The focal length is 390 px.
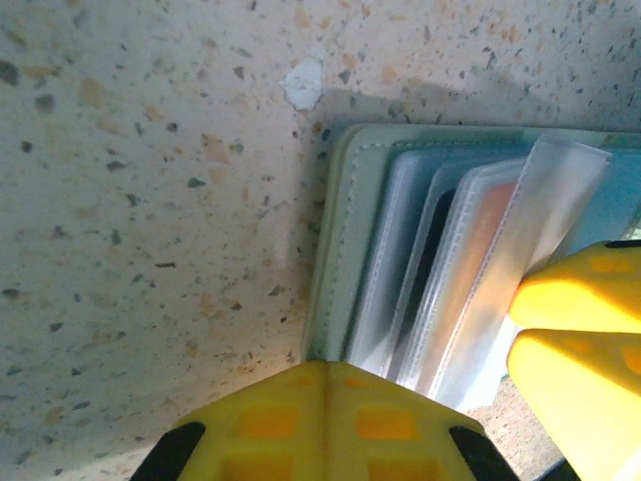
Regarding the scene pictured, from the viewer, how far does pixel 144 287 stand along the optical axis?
6.6 cm

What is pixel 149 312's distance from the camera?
0.07 m

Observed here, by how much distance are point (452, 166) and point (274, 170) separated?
3.6 centimetres

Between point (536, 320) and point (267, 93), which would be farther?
point (536, 320)

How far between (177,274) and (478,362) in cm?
10.5

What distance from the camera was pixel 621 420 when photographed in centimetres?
8.4

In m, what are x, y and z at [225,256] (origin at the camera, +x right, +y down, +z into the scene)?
(-0.017, 0.003, 0.072)

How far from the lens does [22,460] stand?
68 millimetres

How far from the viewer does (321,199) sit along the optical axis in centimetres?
7.8

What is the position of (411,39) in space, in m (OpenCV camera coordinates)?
(0.017, -0.037, 0.072)

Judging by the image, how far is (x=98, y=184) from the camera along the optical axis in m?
0.06

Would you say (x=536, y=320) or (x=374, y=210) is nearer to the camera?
(x=374, y=210)

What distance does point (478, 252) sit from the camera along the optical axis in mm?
95

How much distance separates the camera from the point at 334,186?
0.07 meters

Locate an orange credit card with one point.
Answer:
(491, 210)

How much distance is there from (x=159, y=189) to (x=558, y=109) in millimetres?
107

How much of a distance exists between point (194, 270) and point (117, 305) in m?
0.01

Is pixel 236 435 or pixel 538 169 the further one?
pixel 538 169
